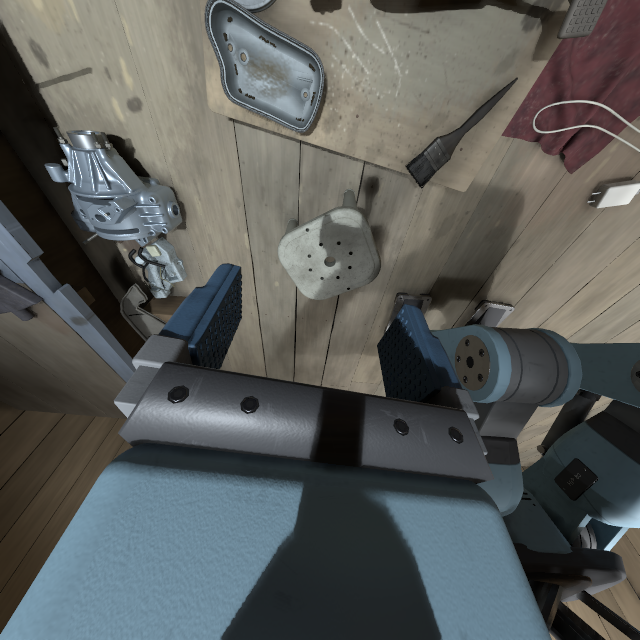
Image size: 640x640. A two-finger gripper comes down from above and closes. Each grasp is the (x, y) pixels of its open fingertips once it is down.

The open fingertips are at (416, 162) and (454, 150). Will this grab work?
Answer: No

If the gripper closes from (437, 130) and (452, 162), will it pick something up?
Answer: Yes

